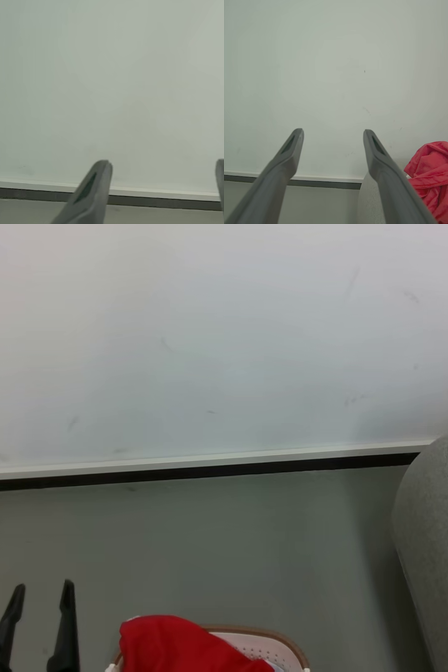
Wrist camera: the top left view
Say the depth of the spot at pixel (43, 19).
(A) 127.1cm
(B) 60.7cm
(B)
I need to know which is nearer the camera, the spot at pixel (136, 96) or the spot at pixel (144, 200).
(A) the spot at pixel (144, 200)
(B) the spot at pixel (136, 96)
(B)
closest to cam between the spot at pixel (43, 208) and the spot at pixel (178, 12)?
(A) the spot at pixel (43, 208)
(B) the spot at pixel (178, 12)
(B)
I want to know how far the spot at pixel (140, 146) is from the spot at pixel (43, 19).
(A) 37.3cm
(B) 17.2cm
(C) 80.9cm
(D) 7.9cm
(A)
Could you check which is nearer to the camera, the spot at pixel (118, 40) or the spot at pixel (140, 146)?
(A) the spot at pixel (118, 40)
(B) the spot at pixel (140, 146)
(A)
